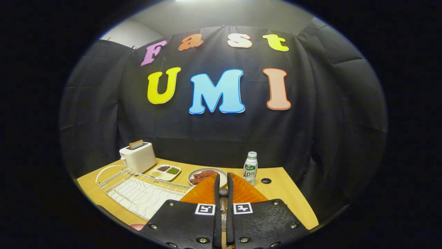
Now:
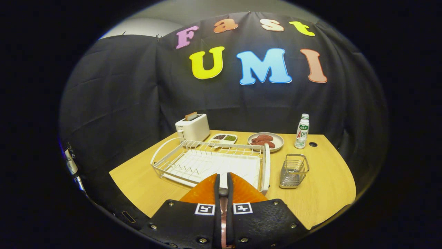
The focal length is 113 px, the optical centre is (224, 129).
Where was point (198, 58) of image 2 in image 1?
[155, 79]
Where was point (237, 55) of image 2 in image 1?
[192, 78]
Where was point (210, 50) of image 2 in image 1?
[167, 71]
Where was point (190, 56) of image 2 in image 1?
[149, 76]
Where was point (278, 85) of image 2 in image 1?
[229, 115]
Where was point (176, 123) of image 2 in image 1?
[120, 151]
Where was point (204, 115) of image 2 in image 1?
[149, 144]
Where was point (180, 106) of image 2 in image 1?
[133, 130]
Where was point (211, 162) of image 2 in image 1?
[145, 196]
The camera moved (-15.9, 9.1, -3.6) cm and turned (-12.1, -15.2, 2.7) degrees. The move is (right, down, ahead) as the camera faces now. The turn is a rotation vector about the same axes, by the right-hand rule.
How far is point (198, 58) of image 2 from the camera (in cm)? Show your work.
In image 1: (155, 79)
Lens distortion: too large to triangulate
Depth ≈ 70.9 cm
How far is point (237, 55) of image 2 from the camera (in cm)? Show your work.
In image 1: (192, 78)
Lens distortion: too large to triangulate
Depth ≈ 61.7 cm
